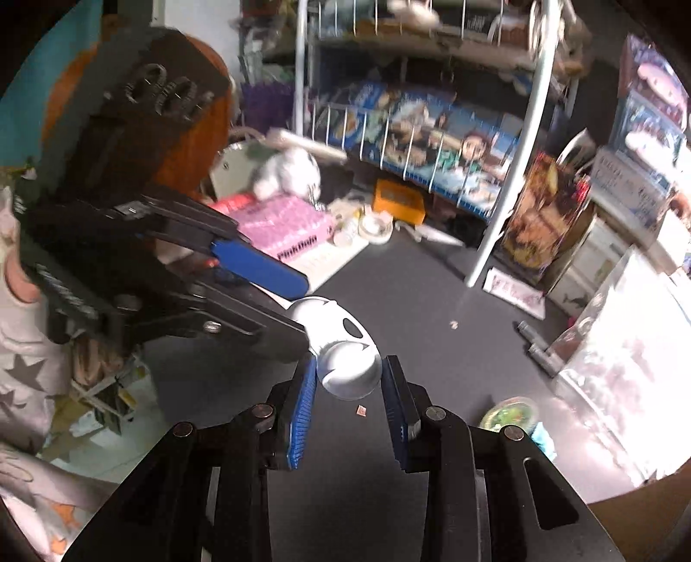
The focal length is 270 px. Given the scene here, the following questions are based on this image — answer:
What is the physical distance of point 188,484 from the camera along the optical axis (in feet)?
0.158

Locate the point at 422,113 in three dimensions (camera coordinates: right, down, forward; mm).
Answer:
(95, -221, 259)

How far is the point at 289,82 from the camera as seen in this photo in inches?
15.61

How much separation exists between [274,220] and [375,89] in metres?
0.249

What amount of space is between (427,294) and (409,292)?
19mm

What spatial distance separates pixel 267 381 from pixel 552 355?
0.271 m

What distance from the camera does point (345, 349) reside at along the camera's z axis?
117mm

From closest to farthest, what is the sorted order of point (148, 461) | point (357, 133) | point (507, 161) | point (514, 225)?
point (148, 461) → point (507, 161) → point (514, 225) → point (357, 133)

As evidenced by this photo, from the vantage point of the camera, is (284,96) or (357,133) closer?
(357,133)

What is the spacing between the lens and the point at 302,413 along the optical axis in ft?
0.285

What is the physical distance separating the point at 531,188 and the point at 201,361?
0.386m

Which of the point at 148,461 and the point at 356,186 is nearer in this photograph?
the point at 148,461

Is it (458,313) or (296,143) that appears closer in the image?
(458,313)

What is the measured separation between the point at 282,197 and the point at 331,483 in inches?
11.68

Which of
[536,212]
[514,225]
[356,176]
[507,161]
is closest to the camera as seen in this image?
[507,161]

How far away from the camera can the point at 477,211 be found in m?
0.238

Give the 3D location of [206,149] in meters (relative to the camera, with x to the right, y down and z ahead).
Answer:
(-0.139, -0.146, 0.212)

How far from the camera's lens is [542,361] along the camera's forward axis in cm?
20.3

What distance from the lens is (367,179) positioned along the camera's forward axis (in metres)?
0.394

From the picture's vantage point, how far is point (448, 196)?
0.254 m

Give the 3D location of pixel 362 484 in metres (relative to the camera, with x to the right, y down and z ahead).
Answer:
(0.012, 0.126, 0.144)

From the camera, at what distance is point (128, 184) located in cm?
9.7

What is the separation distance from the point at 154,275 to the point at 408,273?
247mm
